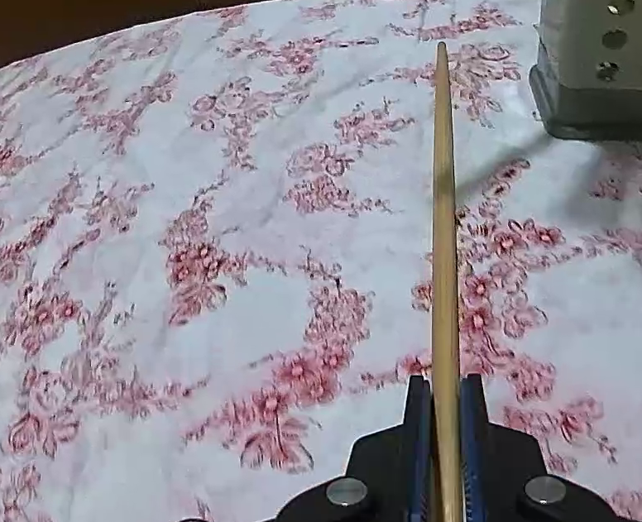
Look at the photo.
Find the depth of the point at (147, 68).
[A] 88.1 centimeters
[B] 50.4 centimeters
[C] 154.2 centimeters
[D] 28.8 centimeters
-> [D] 28.8 centimeters
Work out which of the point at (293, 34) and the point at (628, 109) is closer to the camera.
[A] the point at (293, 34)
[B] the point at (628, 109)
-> [B] the point at (628, 109)
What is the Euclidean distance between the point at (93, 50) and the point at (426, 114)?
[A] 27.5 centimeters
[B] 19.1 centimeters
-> [A] 27.5 centimeters
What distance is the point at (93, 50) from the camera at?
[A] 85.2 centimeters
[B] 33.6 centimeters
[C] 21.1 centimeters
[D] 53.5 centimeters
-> [B] 33.6 centimeters
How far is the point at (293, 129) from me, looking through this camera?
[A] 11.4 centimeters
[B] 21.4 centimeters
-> [B] 21.4 centimeters
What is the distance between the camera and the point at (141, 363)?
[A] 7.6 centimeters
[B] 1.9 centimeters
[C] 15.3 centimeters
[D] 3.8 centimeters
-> [C] 15.3 centimeters
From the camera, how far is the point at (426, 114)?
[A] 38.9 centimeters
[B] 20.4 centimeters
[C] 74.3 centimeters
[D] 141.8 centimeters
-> [B] 20.4 centimeters
